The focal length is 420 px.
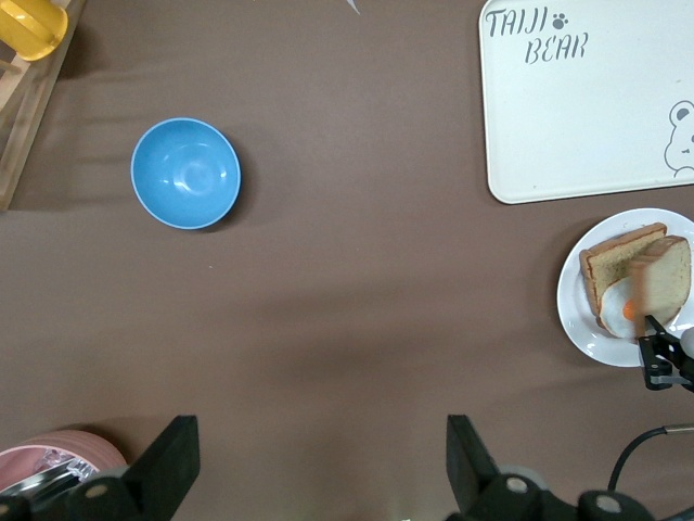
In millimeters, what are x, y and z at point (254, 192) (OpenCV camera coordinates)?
(-131, -99, 572)

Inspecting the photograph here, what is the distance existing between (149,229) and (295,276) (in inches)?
8.34

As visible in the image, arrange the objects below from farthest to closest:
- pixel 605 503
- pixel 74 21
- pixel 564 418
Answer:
pixel 564 418
pixel 74 21
pixel 605 503

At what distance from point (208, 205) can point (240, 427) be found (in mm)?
331

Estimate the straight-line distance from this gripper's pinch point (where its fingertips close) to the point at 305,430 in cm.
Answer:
50.7

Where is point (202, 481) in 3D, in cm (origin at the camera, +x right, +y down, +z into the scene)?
(-22.9, 33.5, 64.6)

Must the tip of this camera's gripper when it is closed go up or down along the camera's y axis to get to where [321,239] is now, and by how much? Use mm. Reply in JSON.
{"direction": "up", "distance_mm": 98}

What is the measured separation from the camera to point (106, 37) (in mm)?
537

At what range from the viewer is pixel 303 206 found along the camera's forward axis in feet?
1.889

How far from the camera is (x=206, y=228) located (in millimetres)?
580

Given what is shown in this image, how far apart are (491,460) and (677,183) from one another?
63.3 centimetres

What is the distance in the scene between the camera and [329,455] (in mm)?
640

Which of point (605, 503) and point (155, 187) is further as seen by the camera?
point (155, 187)

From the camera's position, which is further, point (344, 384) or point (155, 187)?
point (344, 384)

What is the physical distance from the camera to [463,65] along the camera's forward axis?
1.791 ft

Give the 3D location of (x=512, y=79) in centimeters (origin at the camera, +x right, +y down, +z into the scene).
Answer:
(21.2, -24.3, 54.7)

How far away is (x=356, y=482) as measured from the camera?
0.648 meters

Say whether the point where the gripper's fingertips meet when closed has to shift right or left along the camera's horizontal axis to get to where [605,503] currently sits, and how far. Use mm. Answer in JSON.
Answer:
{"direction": "right", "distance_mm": 68}

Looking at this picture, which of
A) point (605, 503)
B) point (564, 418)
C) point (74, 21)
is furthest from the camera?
point (564, 418)

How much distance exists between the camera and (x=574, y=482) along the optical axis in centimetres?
65.1

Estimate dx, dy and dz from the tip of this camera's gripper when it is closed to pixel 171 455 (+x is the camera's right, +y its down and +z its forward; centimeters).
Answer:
(-4.5, -0.3, -3.5)

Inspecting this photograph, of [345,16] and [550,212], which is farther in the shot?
[550,212]

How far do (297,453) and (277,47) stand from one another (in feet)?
1.893

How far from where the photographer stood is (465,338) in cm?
61.0

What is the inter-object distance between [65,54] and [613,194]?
75.3cm

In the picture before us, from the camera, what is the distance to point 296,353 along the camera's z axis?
0.611 m

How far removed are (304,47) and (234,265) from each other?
0.997 feet
